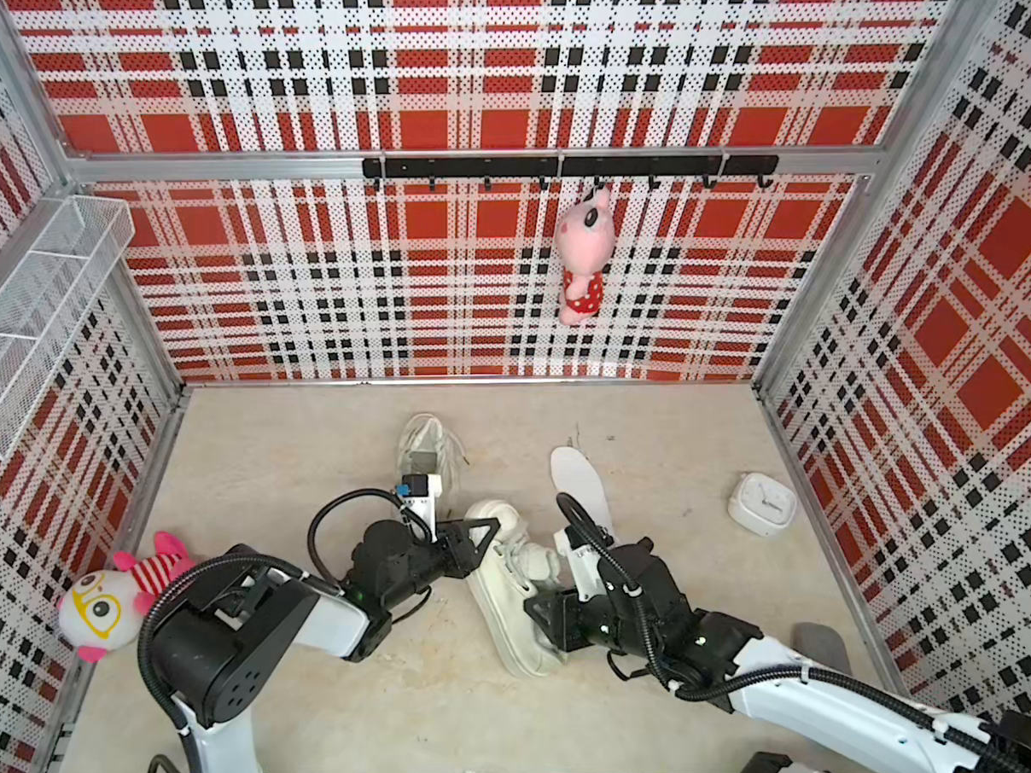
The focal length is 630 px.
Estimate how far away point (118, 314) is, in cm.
109.1
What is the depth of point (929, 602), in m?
0.862
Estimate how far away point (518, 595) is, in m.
0.839
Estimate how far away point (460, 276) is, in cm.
110.8
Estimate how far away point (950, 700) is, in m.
0.830
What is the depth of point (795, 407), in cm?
118.1
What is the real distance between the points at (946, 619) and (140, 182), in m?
1.305
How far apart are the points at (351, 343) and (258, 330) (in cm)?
17.7
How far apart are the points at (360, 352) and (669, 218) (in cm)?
61.2
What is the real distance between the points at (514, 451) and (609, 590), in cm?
52.1
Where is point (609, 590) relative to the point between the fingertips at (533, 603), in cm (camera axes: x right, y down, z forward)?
5.2, -5.9, -18.1
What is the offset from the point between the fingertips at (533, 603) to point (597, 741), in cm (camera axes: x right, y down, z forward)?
8.3, 18.1, 0.0
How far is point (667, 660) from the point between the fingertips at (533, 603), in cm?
23.6
